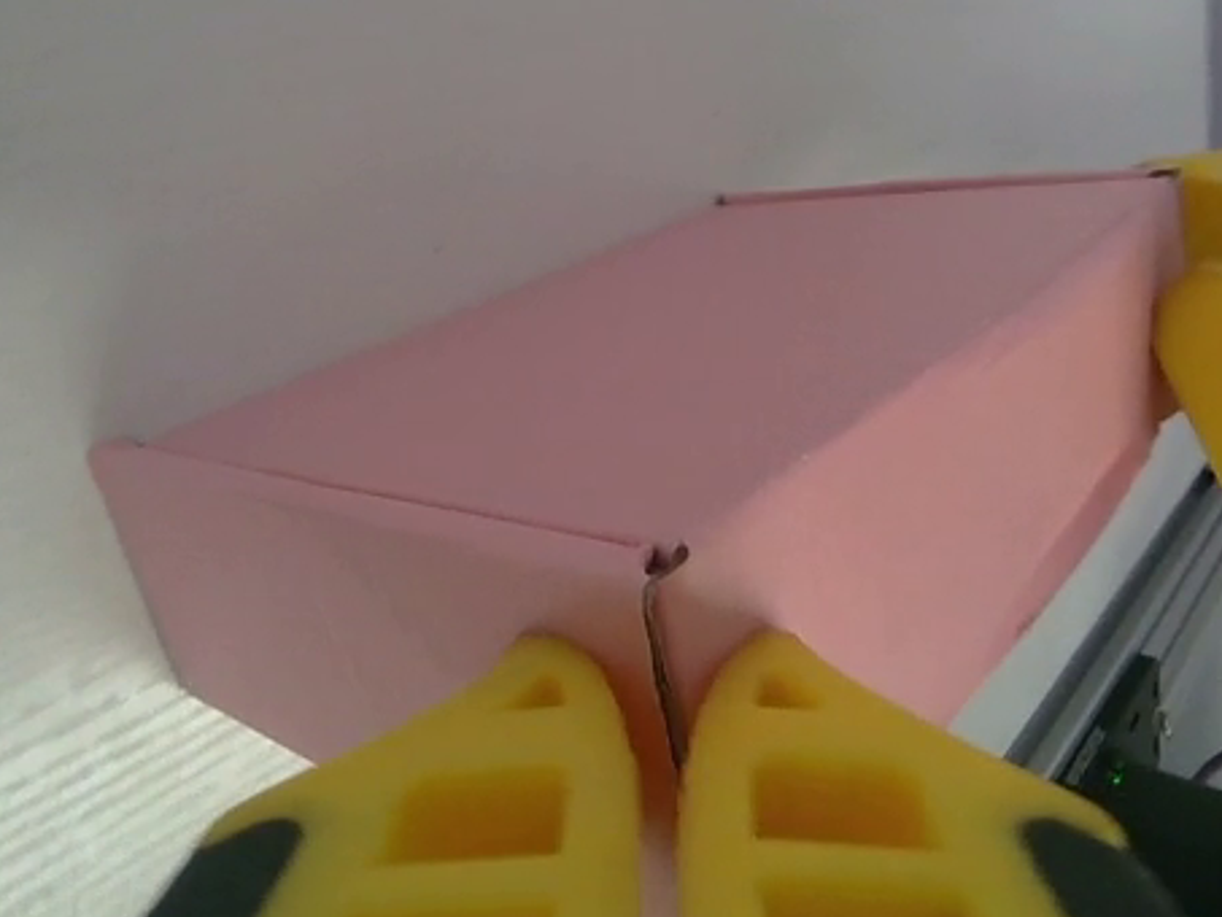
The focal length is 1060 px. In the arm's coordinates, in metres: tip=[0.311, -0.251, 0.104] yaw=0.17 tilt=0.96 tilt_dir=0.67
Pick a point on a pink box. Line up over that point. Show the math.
Pink box: pixel (878, 395)
Spot straight below the gripper: (364, 615)
Offset right in the image ≈ 0.027 m
Offset up in the image ≈ 0.026 m
Image right, in the arm's axes = (cos(yaw), sin(yaw)) = (cos(0.17), sin(0.17)) = (0.986, 0.169)
Image up, in the arm's axes = (-sin(yaw), cos(yaw)) = (-0.169, 0.986)
Move = offset right × image right + offset up × image up = 0.027 × (0.986, 0.169) + 0.026 × (-0.169, 0.986) = (0.022, 0.030) m
Goal = tip + move = (0.311, -0.251) + (0.022, 0.030) = (0.333, -0.221) m
Length of the move = √(0.022² + 0.030²) = 0.037 m
Lined up already (within 0.02 m)? 0.037 ≥ 0.02, so no
